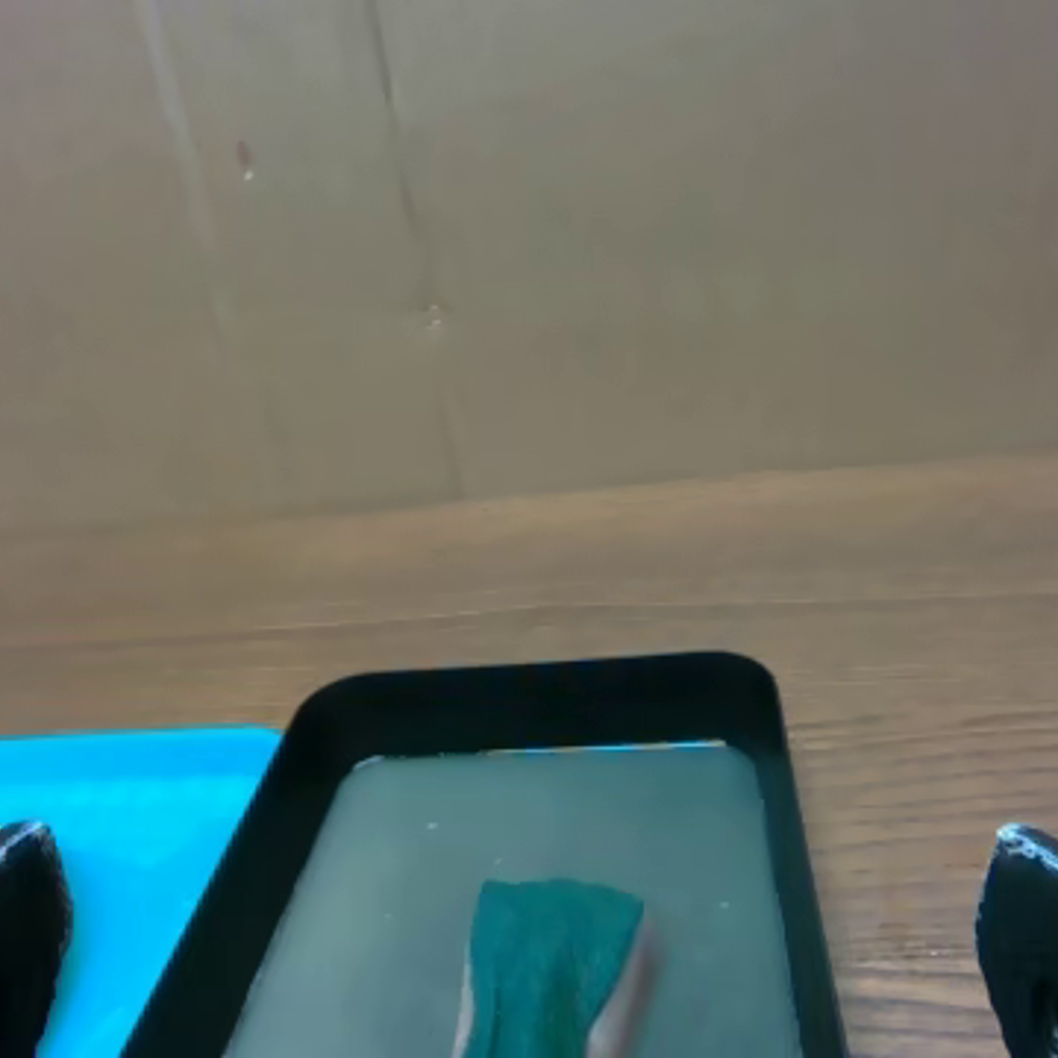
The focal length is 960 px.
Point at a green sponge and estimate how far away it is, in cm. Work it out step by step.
Pixel: (556, 988)
Edges: (468, 968), (650, 968)
Apparent size = 650 − 468 = 182 px
Actual size ≈ 5.4 cm
Distance from the camera = focal length × actual size ÷ apparent size = 960 × 5.4 ÷ 182 = 28.5 cm
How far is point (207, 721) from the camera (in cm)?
46.2
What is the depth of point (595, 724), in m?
0.39
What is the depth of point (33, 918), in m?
0.09
